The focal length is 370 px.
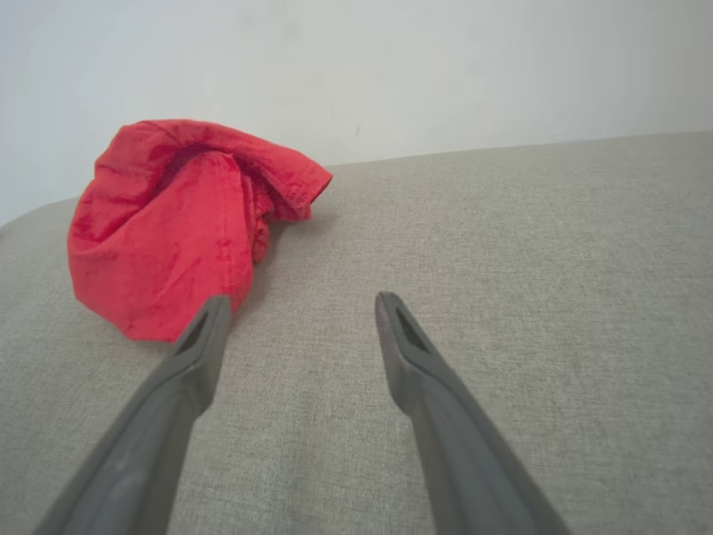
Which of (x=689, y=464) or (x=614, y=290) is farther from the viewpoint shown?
(x=614, y=290)

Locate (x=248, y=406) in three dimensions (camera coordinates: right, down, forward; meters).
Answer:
(-0.056, 0.072, 0.180)

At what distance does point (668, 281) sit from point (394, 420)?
0.171m

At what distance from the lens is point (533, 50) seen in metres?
0.509

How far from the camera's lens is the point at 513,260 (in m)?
0.241

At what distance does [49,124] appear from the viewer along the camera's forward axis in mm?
647

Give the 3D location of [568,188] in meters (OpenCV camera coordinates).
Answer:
(0.167, -0.062, 0.308)

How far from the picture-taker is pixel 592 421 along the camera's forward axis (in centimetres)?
15.6

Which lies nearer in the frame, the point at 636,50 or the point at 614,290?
the point at 614,290

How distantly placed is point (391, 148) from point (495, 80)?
16.5 centimetres

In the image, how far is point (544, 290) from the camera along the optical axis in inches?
8.57

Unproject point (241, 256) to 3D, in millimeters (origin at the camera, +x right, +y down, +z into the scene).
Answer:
(-72, -7, 222)

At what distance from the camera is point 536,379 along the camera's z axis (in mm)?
174

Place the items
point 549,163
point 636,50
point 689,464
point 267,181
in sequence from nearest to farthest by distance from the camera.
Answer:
point 689,464, point 267,181, point 549,163, point 636,50

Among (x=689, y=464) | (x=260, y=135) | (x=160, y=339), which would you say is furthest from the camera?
(x=260, y=135)

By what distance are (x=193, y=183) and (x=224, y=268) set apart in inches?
2.85

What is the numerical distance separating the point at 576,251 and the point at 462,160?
0.610ft

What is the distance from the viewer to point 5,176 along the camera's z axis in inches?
28.46

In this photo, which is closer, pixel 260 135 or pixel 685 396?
pixel 685 396

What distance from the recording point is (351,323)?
21.5cm

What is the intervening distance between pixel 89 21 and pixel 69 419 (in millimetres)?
654

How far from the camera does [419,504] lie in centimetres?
13.8

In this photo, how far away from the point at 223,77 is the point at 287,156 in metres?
0.410
